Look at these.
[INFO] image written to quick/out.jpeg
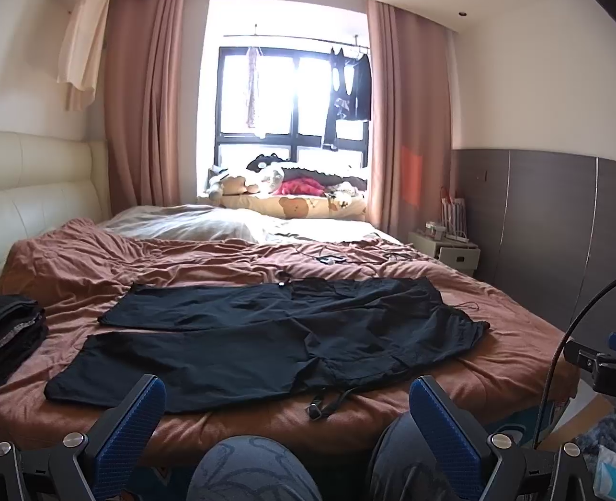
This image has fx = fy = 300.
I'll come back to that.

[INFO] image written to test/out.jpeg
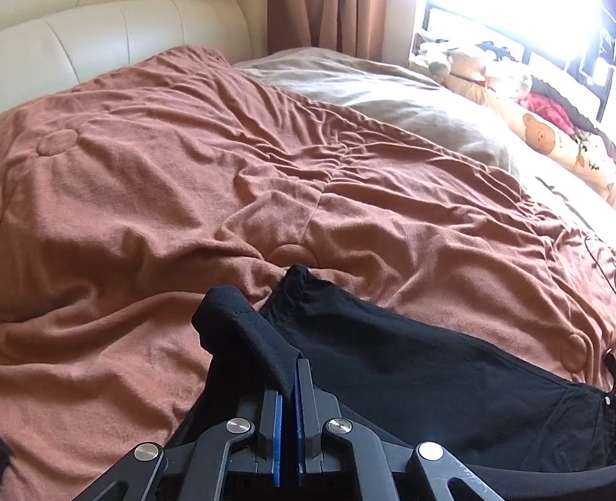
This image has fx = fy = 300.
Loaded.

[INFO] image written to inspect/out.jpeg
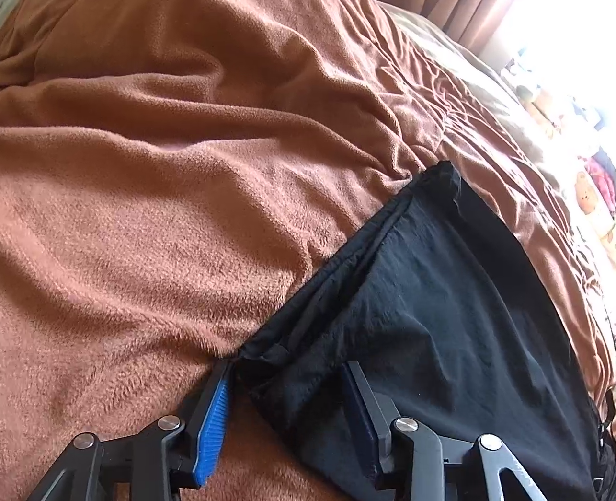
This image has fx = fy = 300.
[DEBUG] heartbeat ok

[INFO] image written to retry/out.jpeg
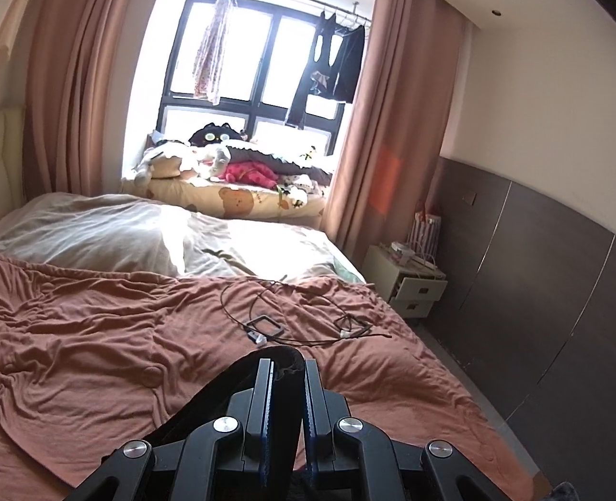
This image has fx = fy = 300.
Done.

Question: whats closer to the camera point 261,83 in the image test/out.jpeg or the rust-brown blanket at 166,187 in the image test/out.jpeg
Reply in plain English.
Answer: Going with the rust-brown blanket at 166,187 in the image test/out.jpeg.

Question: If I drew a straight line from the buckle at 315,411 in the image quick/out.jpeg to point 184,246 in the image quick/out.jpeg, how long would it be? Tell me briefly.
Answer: Straight line: 101.6 cm.

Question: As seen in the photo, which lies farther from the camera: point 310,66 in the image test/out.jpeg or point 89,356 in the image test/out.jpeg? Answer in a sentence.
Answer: Point 310,66 in the image test/out.jpeg is the more distant one.

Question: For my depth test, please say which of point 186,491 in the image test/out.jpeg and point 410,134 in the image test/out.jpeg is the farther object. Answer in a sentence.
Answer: Point 410,134 in the image test/out.jpeg lies farther out.

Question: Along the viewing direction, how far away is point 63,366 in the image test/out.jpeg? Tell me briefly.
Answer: Approximately 17.1 cm.

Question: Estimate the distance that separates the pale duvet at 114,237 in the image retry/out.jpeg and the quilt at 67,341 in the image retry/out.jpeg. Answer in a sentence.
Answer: It's about 51.1 cm.

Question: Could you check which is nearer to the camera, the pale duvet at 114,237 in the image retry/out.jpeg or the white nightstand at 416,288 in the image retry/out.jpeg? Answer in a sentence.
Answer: I'd say the pale duvet.

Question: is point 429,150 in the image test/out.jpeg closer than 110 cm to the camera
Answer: Yes

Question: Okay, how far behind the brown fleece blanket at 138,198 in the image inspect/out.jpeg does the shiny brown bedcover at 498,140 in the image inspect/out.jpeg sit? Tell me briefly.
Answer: Approximately 35.2 cm.

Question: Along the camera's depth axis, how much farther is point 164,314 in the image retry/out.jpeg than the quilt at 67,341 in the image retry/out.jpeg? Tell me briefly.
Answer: About 23.5 cm further away.

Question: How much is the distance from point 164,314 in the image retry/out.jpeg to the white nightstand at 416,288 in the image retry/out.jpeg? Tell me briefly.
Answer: 140.4 cm or so.

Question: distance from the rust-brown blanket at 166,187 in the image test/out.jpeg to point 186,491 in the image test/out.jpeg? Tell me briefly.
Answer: ~28.3 cm

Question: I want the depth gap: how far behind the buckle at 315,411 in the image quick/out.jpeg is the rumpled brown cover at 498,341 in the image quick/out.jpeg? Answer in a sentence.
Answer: The rumpled brown cover at 498,341 in the image quick/out.jpeg is farther by 20.7 cm.

